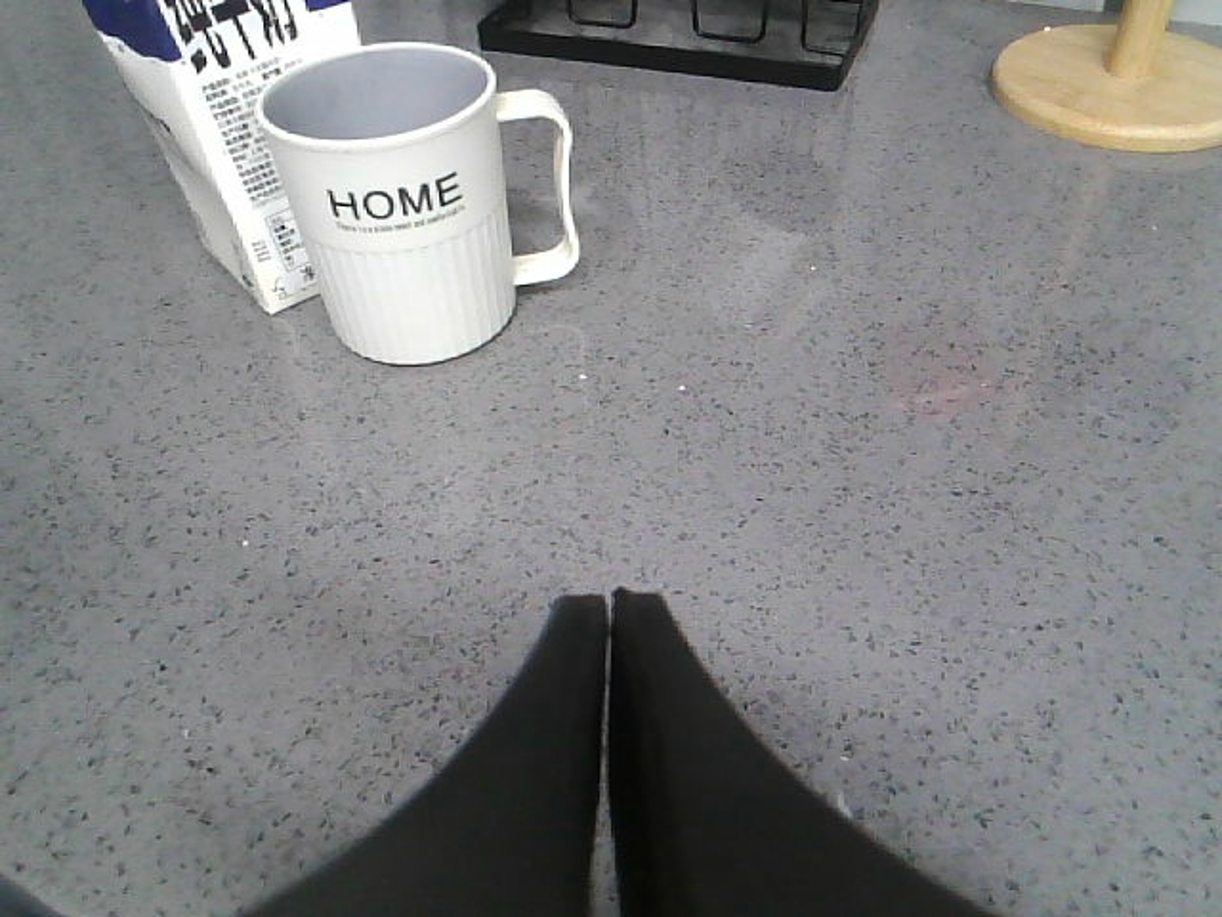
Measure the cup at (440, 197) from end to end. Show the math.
Physical size ≈ 12.3 cm
Edges: (385, 45), (491, 337)
Size in the image = √((491 - 385)² + (337 - 45)²) = 311 px
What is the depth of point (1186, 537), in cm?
30.5
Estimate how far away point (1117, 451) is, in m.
0.332
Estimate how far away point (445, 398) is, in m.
0.365
